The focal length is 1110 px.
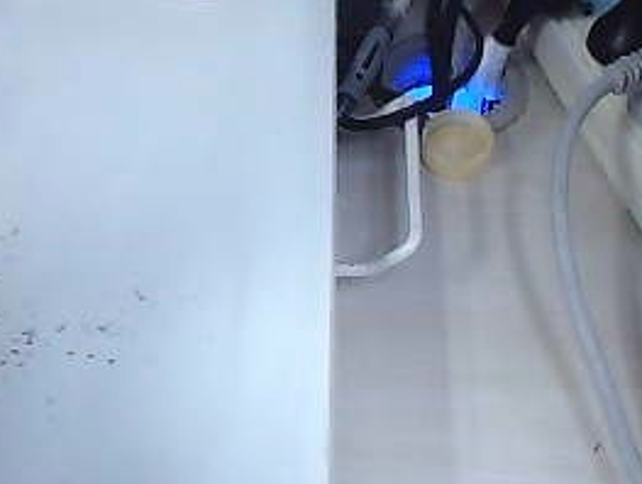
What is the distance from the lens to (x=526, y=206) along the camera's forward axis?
1.611 ft

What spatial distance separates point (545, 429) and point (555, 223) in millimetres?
108

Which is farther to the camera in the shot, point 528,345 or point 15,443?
point 528,345

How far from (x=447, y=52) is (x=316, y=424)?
0.767ft

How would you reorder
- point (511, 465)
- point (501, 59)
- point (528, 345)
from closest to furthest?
point (511, 465) → point (528, 345) → point (501, 59)

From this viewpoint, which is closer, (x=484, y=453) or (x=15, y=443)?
(x=15, y=443)

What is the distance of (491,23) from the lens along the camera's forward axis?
0.544 m

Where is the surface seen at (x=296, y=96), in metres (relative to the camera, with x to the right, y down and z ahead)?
(-0.009, -0.056, 0.445)

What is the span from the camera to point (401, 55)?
19.57 inches

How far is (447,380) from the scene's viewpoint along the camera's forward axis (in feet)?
1.391

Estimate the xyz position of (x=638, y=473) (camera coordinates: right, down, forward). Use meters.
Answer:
(0.115, 0.083, 0.392)

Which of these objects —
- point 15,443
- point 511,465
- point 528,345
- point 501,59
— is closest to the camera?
point 15,443

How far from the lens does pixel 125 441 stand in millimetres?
335

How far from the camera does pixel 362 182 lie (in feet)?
1.587

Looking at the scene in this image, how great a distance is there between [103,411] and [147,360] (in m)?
0.023

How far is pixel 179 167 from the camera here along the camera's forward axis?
0.416 m

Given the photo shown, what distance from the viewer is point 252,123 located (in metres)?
0.434

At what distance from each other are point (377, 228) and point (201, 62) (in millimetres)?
96

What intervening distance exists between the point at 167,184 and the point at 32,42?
3.89 inches

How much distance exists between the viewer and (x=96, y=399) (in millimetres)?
345

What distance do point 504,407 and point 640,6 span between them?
195 mm

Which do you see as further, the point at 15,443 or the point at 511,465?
the point at 511,465

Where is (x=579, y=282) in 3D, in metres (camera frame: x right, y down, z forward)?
(0.108, 0.016, 0.459)
